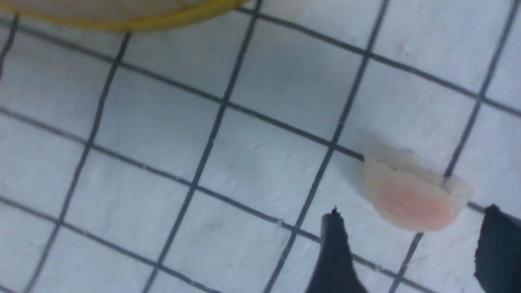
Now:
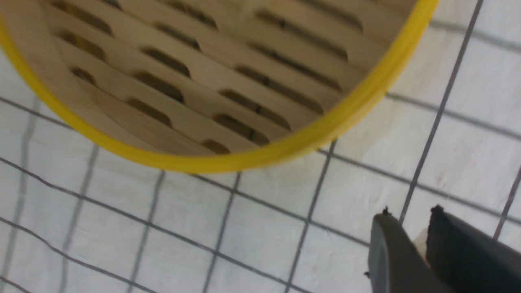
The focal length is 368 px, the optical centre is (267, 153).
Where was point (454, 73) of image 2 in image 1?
out of view
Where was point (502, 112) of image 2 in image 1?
out of view
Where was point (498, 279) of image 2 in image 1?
on the gripper
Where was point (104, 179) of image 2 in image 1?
out of view
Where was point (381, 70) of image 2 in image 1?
out of view
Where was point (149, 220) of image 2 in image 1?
out of view
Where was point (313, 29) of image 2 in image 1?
out of view
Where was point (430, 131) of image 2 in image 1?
out of view
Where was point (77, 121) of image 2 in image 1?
out of view
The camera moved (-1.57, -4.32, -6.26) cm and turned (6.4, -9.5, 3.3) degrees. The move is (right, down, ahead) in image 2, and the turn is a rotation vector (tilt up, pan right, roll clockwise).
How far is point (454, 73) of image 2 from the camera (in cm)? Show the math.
Same point in image 1: out of view, so can't triangulate
Depth ≈ 20.5 cm
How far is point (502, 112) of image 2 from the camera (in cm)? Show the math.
Same point in image 1: out of view, so can't triangulate
Depth ≈ 20.0 cm
